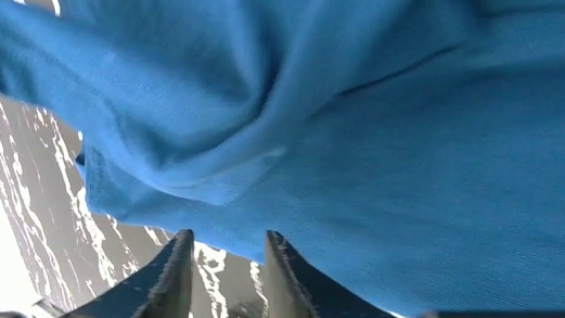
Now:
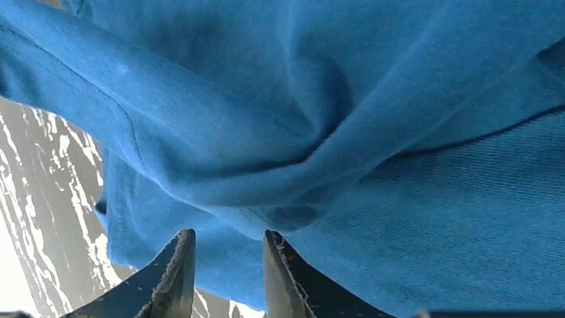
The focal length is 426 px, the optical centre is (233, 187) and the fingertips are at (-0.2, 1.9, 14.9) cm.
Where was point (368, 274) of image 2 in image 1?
[305, 207]
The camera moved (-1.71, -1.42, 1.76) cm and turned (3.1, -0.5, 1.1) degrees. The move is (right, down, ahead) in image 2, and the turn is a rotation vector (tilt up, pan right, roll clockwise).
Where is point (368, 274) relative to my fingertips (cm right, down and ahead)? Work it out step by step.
Same point in image 1: (305, 207)
Lens distortion: small
With the camera's turn undone = (305, 207) rotated by (-3.1, 0.5, -1.1) degrees = (310, 229)
Parallax in x = 310 − 368 = -58 px
Pixels from centre = 310 − 233 = 77 px
Depth = (focal length × move right − pixels from centre × move ahead) ÷ parallax = (426 × (-1.71) − 77 × 1.76) ÷ (-58) = (-728.46 − 135.52) ÷ (-58) = -863.98 ÷ (-58) = 14.9 cm
Right of the camera = (x − centre x) × depth ÷ focal length = (368 − 233) × 14.9 ÷ 426 = 4.7 cm
Down from the camera = (y − centre y) × depth ÷ focal length = (274 − 187) × 14.9 ÷ 426 = 3.0 cm
From the fingertips = (right, down, depth) − fingertips = (4.7, 3.0, 14.9) − (-0.2, 1.9, 14.9) = (4.9, 1.1, 0.0) cm
Would the fingertips close on that exact spot? maybe
